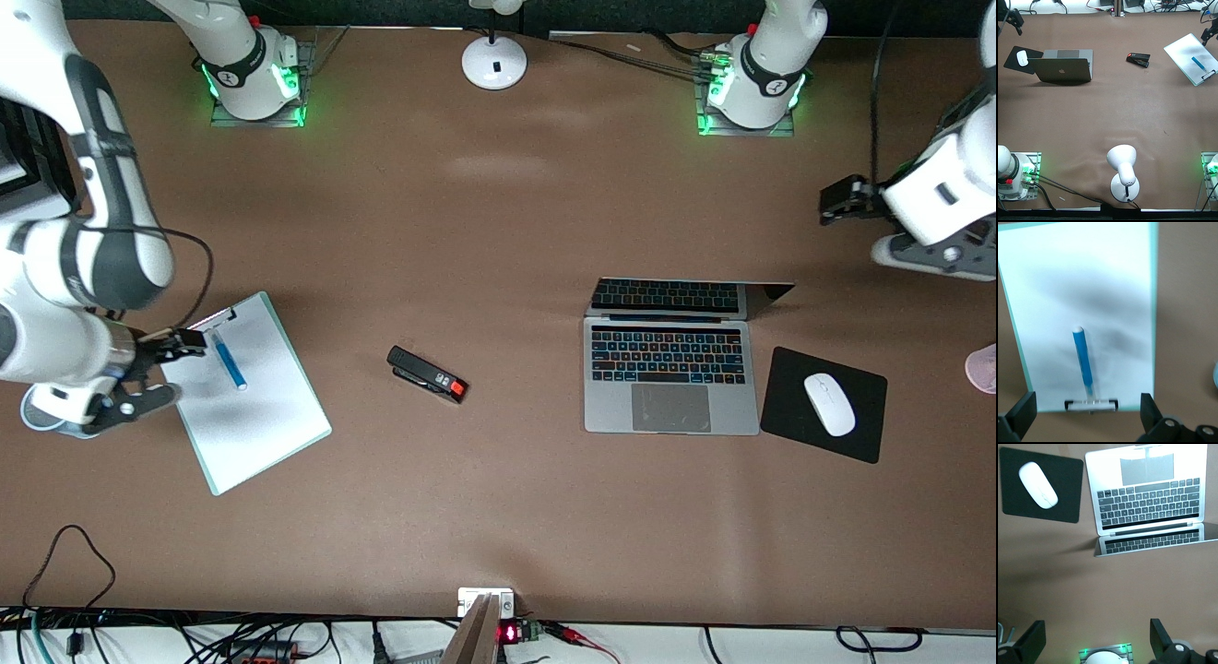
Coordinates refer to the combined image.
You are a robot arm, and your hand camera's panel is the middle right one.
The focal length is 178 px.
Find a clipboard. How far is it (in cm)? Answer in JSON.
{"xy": [1091, 291], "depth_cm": 25.7}
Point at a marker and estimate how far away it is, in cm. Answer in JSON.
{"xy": [1083, 359], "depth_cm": 27.7}
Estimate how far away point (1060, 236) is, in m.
0.237
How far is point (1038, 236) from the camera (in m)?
0.238
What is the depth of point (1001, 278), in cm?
25.9
